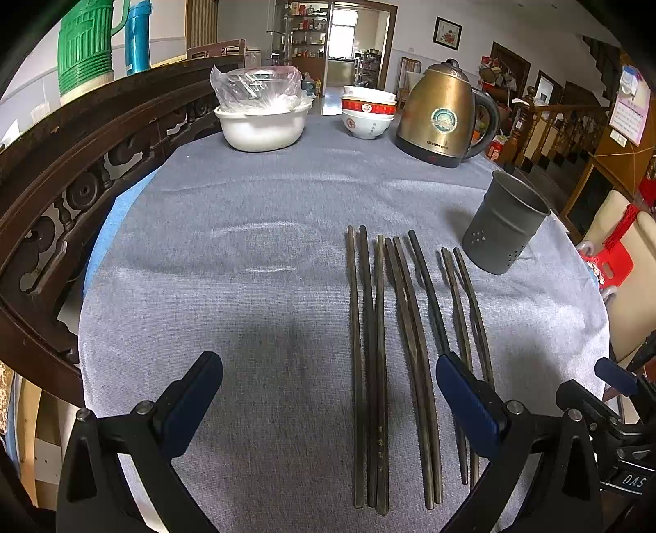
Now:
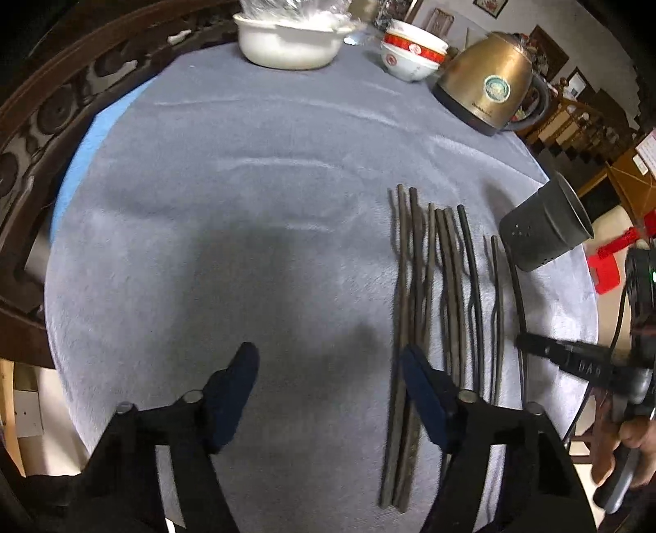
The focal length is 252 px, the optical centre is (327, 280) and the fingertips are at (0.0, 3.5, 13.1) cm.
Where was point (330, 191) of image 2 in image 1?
[294, 242]
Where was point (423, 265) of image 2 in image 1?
[373, 284]
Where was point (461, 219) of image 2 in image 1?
[413, 242]
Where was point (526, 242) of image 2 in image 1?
[486, 247]
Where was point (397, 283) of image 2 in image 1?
[350, 302]
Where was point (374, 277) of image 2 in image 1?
[329, 299]
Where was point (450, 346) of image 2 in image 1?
[408, 348]
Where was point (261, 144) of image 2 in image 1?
[241, 215]
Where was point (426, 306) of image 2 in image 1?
[377, 317]
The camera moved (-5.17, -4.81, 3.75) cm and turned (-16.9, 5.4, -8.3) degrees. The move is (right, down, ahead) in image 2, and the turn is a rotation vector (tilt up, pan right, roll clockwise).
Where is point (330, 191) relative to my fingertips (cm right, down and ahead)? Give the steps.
Match in image 1: (294, 242)
Lens distortion: small
Corrected for the turn = (294, 242) rotated by (16.9, -5.4, 8.3) degrees = (277, 152)
Disparity in x = 277 − 330 = -53 px
Pixels from centre = 277 − 327 = -50 px
Depth = (focal length × move right − pixels from centre × move ahead) ÷ disparity = (252 × (-5.17) − (-50) × 3.75) ÷ (-53) = (-1302.84 − (-187.5)) ÷ (-53) = -1115.34 ÷ (-53) = 21.0 cm
Right of the camera ≈ 0.3 cm
Down from the camera ≈ -7.8 cm
From the fingertips = (right, down, depth) − fingertips = (0.3, -7.8, 21.0) − (0.0, 3.5, 13.1) = (0.3, -11.3, 7.9) cm
Would closing now pinch that exact spot? no
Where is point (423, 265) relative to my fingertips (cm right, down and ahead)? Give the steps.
Match in image 1: (373, 284)
Lens distortion: small
Corrected for the turn = (373, 284) rotated by (16.9, -5.4, 8.3) degrees = (354, 214)
Disparity in x = 354 − 423 = -69 px
Pixels from centre = 354 − 327 = 27 px
Depth = (focal length × move right − pixels from centre × move ahead) ÷ disparity = (252 × (-5.17) − 27 × 3.75) ÷ (-69) = (-1302.84 − 101.25) ÷ (-69) = -1404.09 ÷ (-69) = 20.3 cm
Right of the camera ≈ 8.2 cm
Down from the camera ≈ -1.3 cm
From the fingertips = (right, down, depth) − fingertips = (8.2, -1.3, 20.3) − (0.0, 3.5, 13.1) = (8.2, -4.8, 7.2) cm
Would closing now pinch that exact spot? no
